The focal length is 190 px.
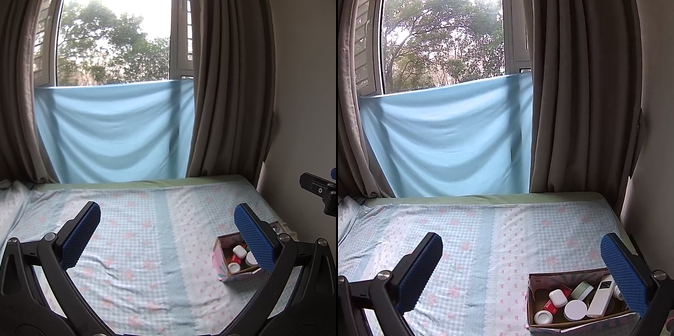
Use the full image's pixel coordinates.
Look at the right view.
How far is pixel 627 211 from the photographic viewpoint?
90.5cm

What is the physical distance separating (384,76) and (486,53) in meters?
0.723

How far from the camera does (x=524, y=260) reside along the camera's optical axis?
641mm

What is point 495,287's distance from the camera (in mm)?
548

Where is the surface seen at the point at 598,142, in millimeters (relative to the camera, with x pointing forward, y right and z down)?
(882, 477, -140)

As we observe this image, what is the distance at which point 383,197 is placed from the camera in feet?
3.787

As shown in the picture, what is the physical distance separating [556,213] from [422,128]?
933mm

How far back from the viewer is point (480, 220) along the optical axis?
0.853 m

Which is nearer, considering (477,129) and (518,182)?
(477,129)

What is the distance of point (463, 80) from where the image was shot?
1000 mm

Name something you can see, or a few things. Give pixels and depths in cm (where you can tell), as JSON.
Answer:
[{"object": "white earbud-style case", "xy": [558, 297], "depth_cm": 43.5}, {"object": "bed", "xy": [471, 247], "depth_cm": 71.5}, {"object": "pale green jar", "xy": [581, 290], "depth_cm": 43.7}, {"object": "ring", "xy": [543, 317]}, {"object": "small open cardboard box", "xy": [578, 324], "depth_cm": 33.0}]

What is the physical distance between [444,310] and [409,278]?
60.2 cm

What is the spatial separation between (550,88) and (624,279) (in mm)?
810

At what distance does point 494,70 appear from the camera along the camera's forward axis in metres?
0.969

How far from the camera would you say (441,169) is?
3.999 feet

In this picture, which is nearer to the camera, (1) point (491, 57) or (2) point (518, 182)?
(1) point (491, 57)

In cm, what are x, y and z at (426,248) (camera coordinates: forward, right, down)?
(9.2, -4.6, 4.4)

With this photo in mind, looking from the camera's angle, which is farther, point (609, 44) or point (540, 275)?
point (609, 44)
